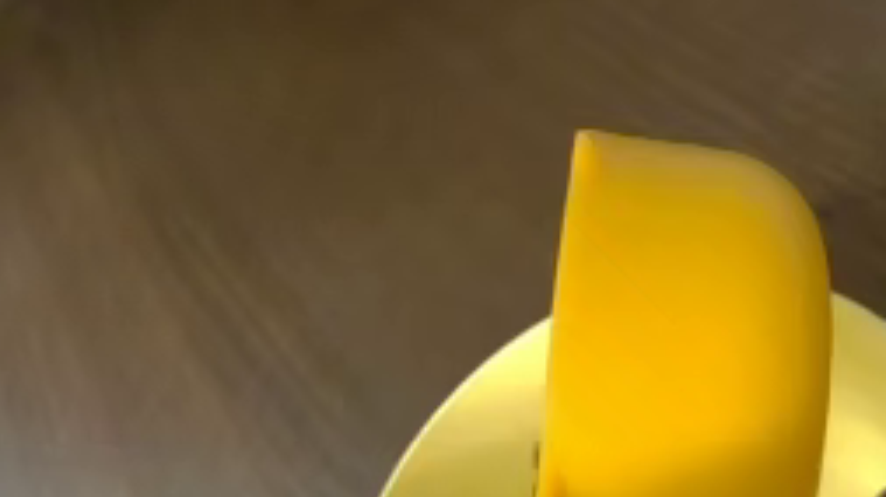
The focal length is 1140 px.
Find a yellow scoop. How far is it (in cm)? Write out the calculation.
Pixel: (688, 379)
Edge pixels: (539, 456), (818, 481)
Apparent size = sqrt((818 - 539)^2 + (481 - 456)^2) = 280 px
True size: about 3.0 cm
Distance = focal length * true size / apparent size = 1140 * 3.0 / 280 = 12.2 cm
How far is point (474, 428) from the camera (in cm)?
23.5
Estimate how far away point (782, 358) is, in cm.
11.9
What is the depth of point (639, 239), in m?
0.120
